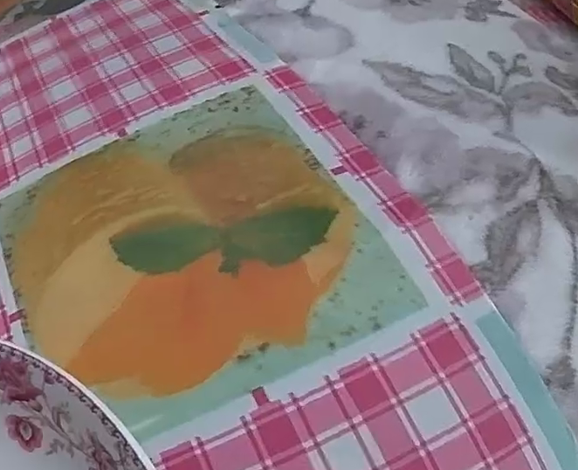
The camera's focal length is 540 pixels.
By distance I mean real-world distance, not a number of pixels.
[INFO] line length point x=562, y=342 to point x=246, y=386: 4 in.
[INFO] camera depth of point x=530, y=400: 5 in.
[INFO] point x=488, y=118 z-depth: 8 in.
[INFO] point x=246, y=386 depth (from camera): 5 in.
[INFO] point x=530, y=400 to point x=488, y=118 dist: 4 in.
